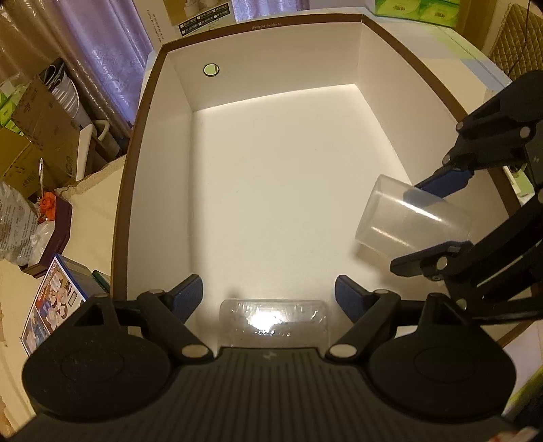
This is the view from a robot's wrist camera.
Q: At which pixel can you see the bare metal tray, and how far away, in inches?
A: I don't see any bare metal tray in this image.
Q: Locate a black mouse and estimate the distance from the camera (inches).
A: There isn't a black mouse in this view.
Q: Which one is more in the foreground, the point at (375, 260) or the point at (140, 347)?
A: The point at (140, 347) is closest.
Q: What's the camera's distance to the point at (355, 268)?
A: I'd say 8.1 inches.
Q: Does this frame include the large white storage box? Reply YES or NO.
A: YES
